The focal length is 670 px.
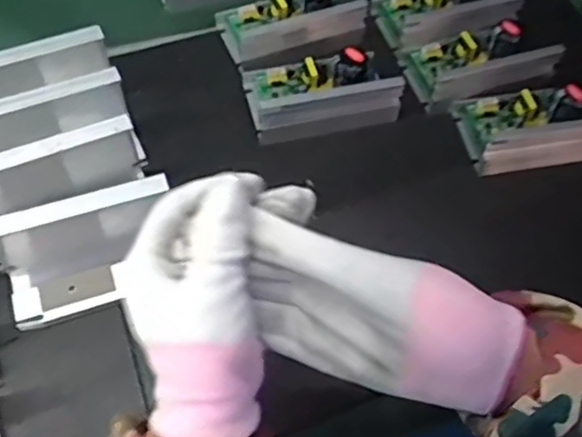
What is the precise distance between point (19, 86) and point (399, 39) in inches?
13.94

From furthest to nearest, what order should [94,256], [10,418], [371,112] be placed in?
[371,112] → [94,256] → [10,418]

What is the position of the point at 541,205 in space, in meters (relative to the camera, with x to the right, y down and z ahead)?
(0.222, -0.011, 0.581)

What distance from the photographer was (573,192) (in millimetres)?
578

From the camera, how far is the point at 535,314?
37.0 cm

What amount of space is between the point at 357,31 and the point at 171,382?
432 millimetres

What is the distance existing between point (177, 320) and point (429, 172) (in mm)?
347

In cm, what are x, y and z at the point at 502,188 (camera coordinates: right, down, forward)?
(19.1, -2.7, 59.2)

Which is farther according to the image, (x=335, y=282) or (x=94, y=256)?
(x=94, y=256)

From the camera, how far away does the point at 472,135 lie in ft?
1.946

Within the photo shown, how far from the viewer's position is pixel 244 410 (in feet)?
1.096

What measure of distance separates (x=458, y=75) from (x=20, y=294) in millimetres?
394

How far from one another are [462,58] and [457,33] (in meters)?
0.024

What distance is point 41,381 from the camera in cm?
47.8

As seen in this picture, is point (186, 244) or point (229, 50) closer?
point (186, 244)

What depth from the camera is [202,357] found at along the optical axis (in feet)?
1.043

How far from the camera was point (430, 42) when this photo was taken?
63.7 cm

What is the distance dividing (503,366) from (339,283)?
0.294 ft

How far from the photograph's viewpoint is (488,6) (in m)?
0.633

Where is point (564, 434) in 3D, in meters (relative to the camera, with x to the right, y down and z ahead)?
(0.143, 0.113, 0.344)

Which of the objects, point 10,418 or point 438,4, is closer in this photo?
point 10,418

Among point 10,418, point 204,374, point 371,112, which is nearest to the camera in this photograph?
point 204,374

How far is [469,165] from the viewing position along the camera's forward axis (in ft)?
1.954
